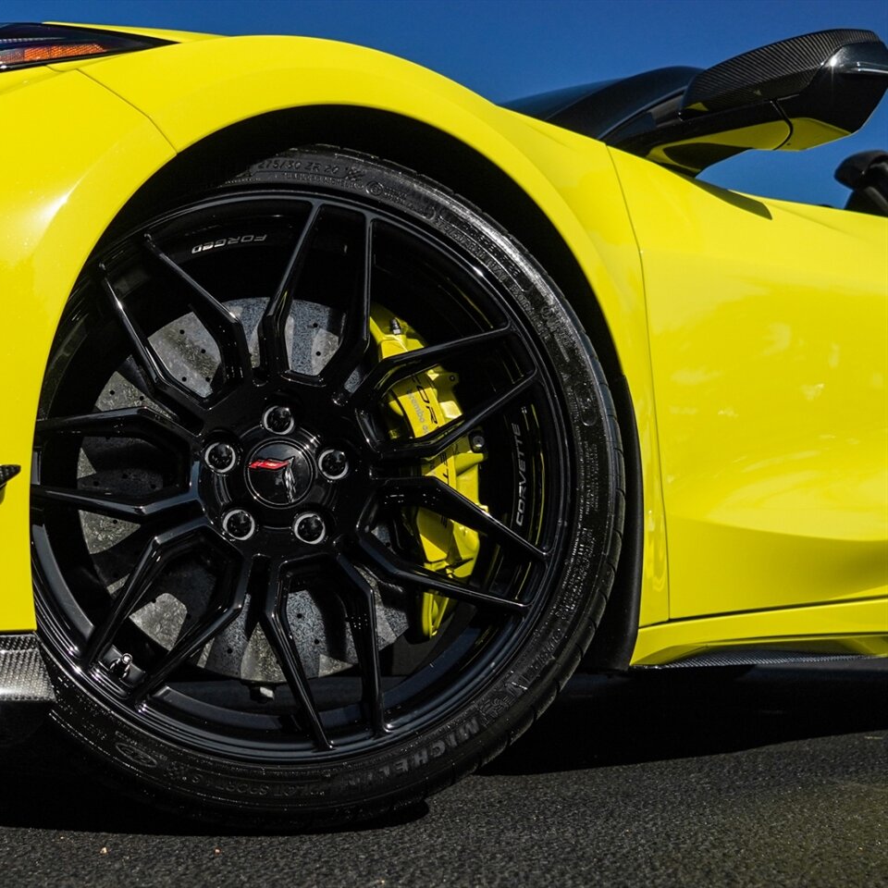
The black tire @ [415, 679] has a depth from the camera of 1792 millimetres.
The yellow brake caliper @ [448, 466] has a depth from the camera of 1825 millimetres.
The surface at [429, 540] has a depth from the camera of 1830 millimetres.
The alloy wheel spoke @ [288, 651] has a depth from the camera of 1712 millimetres.
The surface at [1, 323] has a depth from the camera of 1548 millimetres.
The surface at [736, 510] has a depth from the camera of 1883 millimetres.
